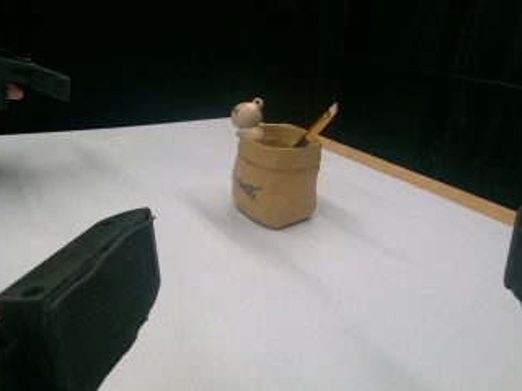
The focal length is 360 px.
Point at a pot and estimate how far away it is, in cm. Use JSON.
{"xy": [276, 184], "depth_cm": 30.0}
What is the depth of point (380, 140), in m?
1.720
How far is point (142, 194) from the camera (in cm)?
36.2
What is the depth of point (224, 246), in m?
0.290
